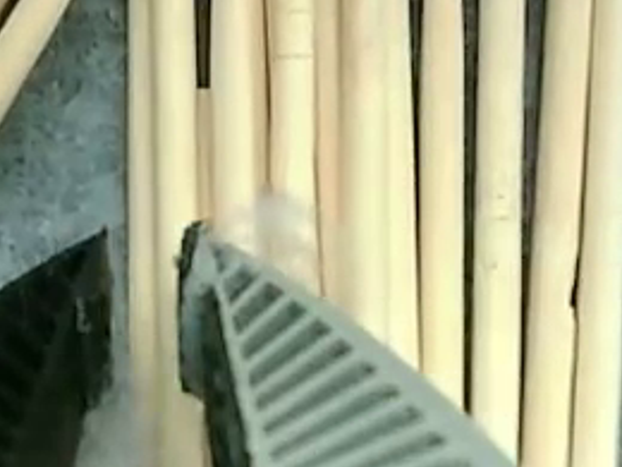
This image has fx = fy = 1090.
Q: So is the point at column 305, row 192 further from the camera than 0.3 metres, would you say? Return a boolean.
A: False
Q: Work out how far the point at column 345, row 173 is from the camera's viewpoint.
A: 0.13 metres
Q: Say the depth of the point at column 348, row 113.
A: 0.13 metres
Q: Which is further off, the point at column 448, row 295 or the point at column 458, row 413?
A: The point at column 448, row 295
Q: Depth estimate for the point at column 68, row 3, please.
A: 0.13 metres
